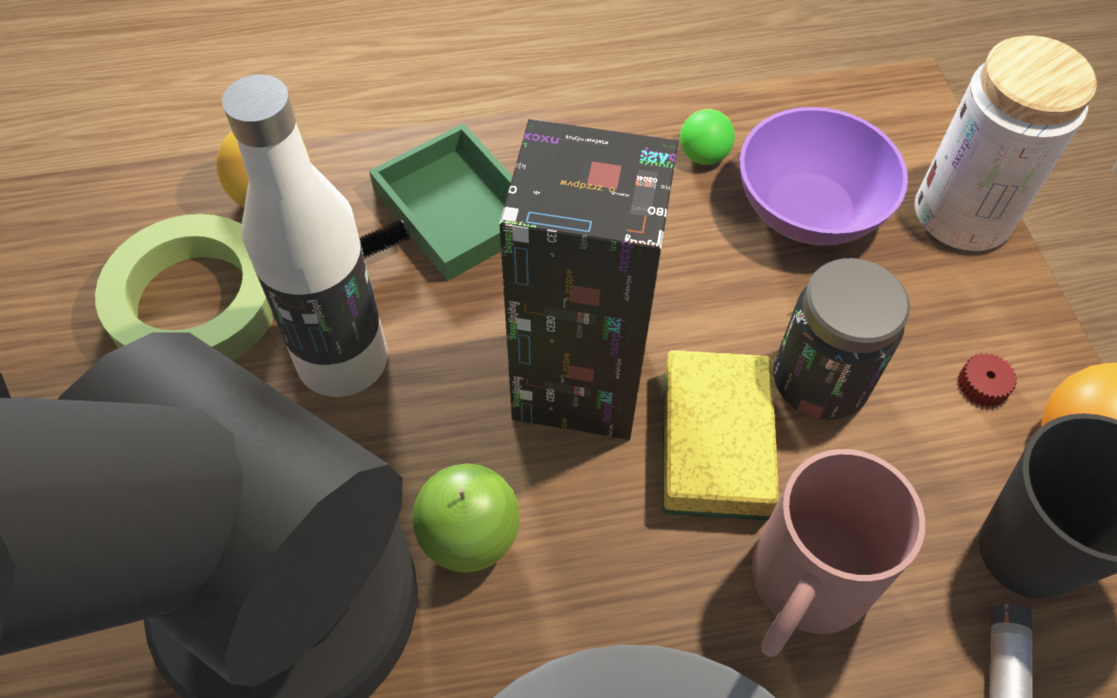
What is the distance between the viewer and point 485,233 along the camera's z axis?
27.99 inches

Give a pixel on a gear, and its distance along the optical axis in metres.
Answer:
[987, 379], 0.640 metres

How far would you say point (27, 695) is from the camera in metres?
0.55

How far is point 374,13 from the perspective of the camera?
6.432ft

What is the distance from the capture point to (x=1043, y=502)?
596 millimetres

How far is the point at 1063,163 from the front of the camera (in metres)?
1.77

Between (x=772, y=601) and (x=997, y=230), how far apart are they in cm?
31.1

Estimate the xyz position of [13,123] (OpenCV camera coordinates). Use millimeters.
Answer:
(-976, -404, 1799)

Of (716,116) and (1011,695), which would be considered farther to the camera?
(716,116)

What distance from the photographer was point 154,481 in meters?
0.35

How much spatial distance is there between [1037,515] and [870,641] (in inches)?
4.72

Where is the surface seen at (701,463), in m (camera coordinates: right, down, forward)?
(0.084, 0.067, 0.590)

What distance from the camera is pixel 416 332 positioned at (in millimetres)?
670

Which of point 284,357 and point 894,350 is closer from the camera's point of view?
point 894,350

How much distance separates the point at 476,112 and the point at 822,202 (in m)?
1.19

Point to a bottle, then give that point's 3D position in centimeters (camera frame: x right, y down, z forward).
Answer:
[304,246], at (-13.2, -5.3, 52.0)

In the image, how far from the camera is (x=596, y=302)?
19.99 inches

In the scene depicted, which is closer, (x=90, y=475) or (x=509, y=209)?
(x=90, y=475)

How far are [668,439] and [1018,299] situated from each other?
280 mm
